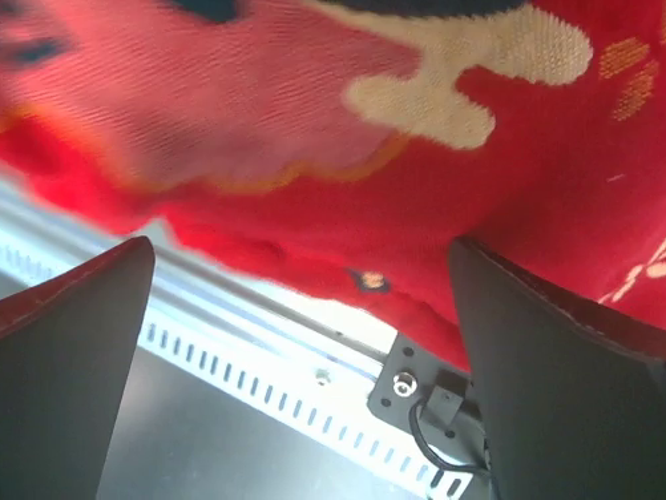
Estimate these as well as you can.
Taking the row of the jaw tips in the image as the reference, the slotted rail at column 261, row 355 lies below it.
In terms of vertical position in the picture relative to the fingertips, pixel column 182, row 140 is further up.
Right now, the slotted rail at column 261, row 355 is 0.215 meters from the gripper tips.
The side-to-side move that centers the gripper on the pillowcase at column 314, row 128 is 0.004 meters to the right.
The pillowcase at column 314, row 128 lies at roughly 0.121 meters from the camera.
